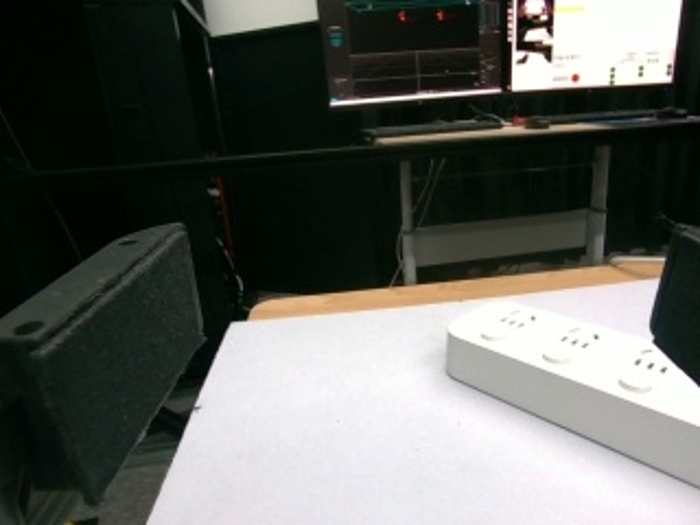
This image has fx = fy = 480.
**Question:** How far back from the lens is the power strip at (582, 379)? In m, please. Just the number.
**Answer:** 0.236

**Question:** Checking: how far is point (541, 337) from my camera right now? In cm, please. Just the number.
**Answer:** 28.2

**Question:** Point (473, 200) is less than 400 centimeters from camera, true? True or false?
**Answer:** True.

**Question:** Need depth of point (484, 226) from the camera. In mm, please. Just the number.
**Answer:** 1868

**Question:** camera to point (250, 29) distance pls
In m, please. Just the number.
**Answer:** 2.021

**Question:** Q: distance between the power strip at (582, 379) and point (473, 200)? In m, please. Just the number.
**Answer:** 2.147

